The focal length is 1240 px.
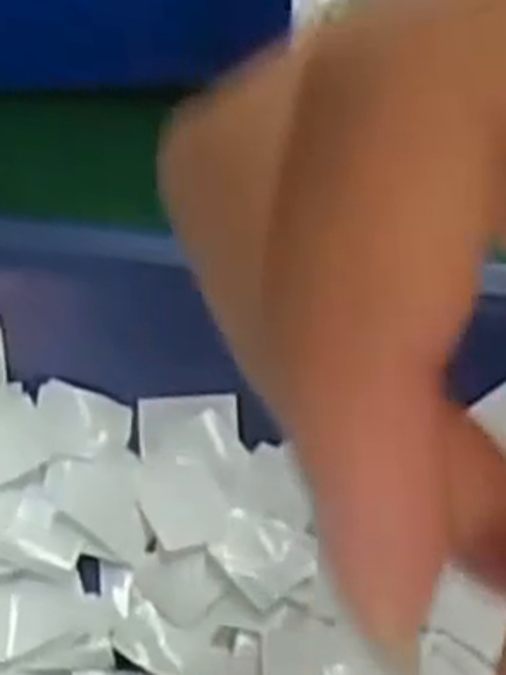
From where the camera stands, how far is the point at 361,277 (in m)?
0.098

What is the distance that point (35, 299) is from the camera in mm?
250

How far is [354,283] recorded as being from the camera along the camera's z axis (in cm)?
9.8

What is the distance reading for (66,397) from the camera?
0.251 metres

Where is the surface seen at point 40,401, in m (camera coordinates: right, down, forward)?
(-0.043, 0.013, 0.251)

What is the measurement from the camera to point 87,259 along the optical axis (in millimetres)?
248

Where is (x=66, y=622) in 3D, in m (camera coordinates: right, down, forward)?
(-0.035, 0.053, 0.231)

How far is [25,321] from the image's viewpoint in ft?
0.822

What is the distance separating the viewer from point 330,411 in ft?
0.327

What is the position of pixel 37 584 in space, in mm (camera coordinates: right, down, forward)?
(-41, 46, 233)

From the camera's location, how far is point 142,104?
0.325 m

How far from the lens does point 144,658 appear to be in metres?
0.225
